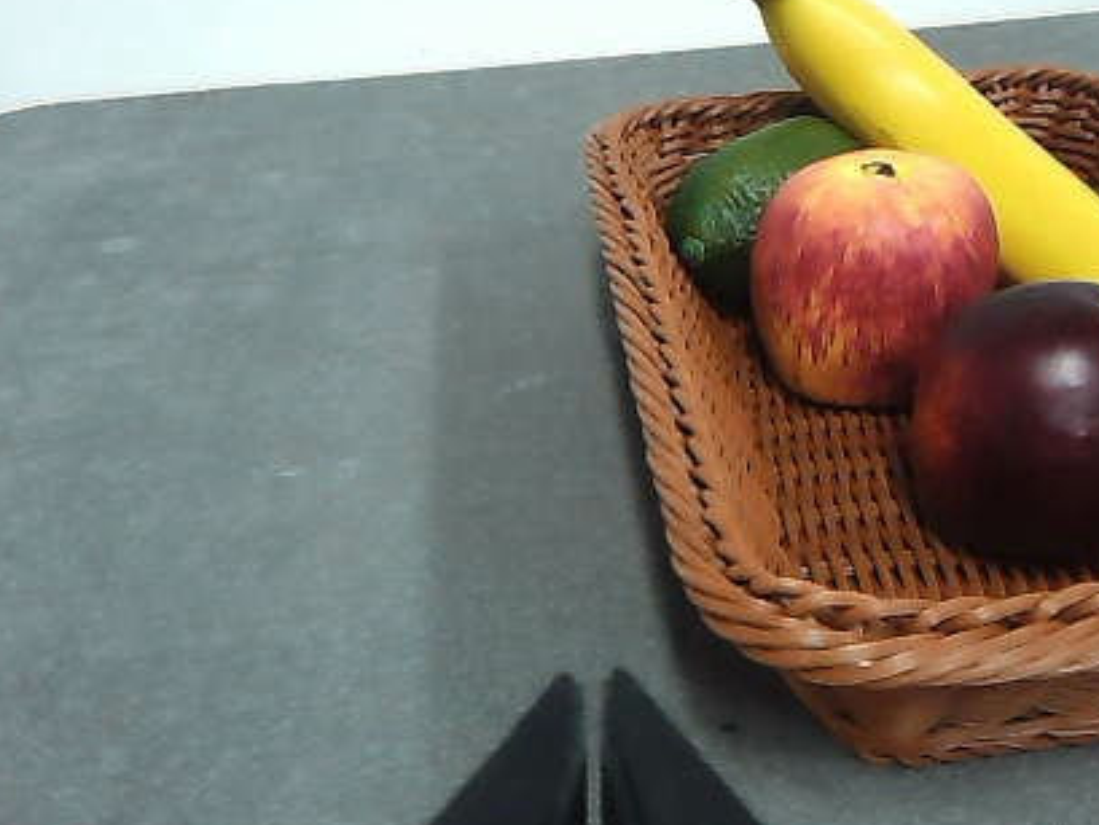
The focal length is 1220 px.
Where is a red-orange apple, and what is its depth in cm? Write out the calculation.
Location: (877, 245)
Endpoints: (874, 149), (874, 404)
Size in the image = 404 - 149 = 255 px
Actual size ~ 7.2 cm
Distance = focal length * actual size / size in the image = 1220 * 7.2 / 255 = 34.4 cm
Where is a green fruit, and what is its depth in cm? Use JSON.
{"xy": [716, 210], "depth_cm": 38.9}
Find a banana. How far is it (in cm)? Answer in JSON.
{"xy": [882, 84], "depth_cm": 39.6}
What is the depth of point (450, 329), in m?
0.44
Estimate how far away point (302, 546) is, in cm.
33.6
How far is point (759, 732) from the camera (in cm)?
27.1
